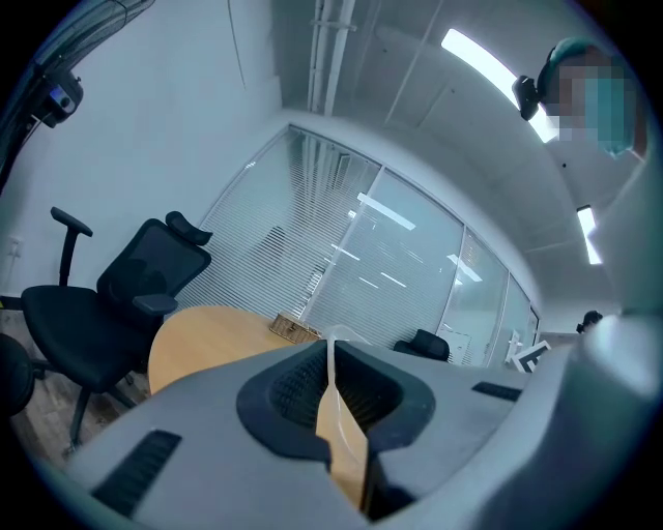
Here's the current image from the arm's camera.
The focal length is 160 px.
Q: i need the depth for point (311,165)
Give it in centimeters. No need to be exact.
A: 133
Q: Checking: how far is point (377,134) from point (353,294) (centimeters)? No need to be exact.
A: 185
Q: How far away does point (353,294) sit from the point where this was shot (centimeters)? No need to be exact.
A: 117
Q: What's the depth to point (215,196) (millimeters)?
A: 1159
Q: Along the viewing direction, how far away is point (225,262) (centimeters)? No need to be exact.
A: 108
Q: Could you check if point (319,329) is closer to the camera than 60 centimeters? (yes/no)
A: no
